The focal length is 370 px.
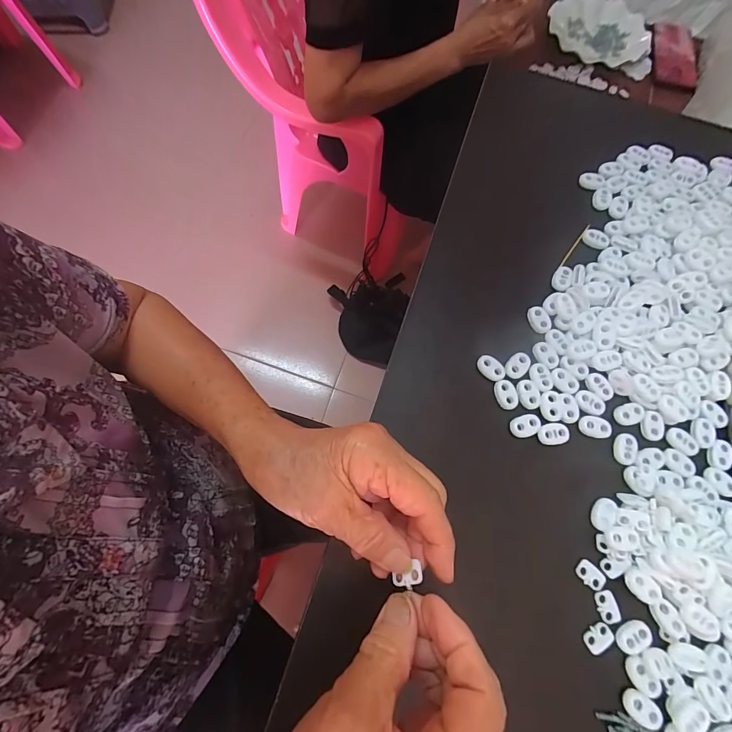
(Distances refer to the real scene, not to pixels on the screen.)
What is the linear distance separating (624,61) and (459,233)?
0.443 metres

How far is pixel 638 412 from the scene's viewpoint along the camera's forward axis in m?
0.296

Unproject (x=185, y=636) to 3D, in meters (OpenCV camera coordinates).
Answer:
(-0.142, 0.210, 0.288)

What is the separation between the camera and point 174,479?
300 millimetres

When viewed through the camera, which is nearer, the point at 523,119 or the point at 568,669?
the point at 568,669

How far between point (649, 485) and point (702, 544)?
44mm

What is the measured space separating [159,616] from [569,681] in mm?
275

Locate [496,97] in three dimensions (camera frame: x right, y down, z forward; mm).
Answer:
(169, -354, 494)

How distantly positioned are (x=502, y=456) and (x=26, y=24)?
193.3 cm

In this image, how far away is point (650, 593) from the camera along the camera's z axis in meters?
0.255

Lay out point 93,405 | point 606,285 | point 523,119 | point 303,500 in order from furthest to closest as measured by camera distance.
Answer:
1. point 523,119
2. point 606,285
3. point 93,405
4. point 303,500

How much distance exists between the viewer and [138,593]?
23.6cm

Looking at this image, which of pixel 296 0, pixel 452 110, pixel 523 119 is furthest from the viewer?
pixel 296 0

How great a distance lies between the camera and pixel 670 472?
28.5 cm

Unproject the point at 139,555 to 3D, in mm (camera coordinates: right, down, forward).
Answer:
(-150, 124, 240)

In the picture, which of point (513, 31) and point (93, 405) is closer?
point (93, 405)

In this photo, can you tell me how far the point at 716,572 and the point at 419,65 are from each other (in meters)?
0.724

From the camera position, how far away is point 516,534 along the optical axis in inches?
11.30

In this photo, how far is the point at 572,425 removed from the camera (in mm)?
290

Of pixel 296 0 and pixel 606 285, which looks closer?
pixel 606 285

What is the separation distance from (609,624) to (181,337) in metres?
0.365

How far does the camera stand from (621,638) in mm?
255

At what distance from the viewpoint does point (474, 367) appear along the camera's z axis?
0.299 m
